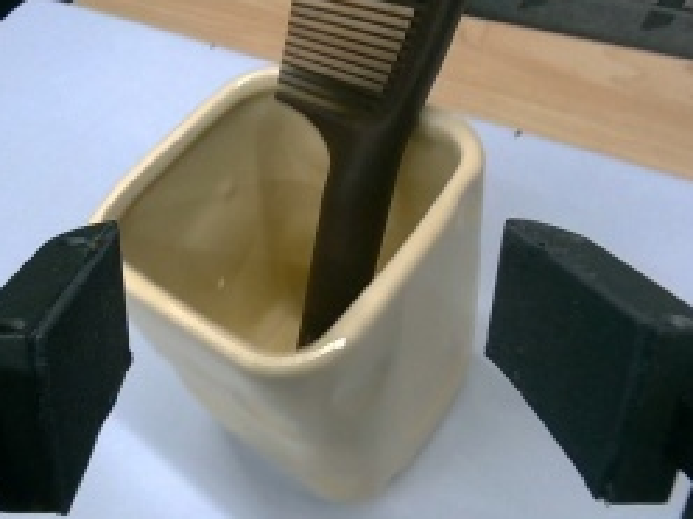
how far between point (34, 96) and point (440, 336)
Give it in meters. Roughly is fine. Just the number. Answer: 0.34
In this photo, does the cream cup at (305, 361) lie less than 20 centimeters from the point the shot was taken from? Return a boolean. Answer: True
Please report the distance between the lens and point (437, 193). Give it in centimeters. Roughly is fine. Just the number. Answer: 17
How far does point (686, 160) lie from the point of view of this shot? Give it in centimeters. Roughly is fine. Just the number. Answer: 31
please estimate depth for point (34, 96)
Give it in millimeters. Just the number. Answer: 378
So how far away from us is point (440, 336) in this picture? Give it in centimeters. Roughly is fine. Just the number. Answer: 17
